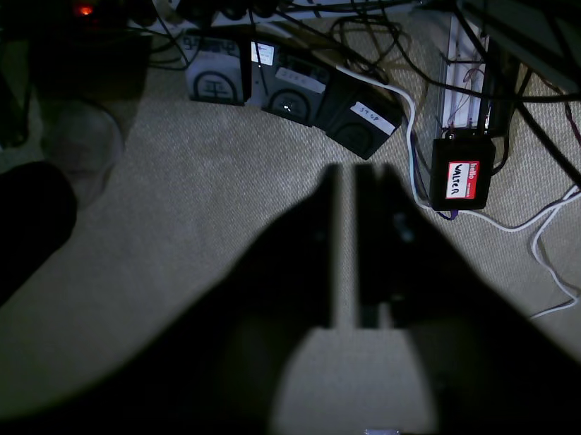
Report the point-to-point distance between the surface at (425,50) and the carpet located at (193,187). 52 centimetres
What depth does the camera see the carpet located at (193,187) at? 82 centimetres
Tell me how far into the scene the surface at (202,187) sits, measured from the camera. 82 centimetres
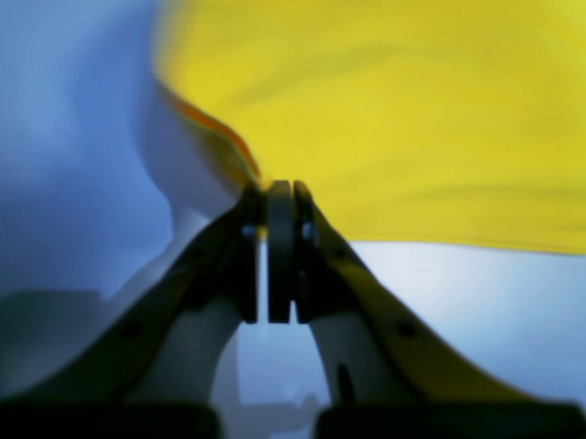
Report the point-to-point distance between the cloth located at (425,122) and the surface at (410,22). 5 centimetres
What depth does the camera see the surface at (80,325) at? 14 centimetres
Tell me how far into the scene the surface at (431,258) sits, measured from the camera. 19 centimetres
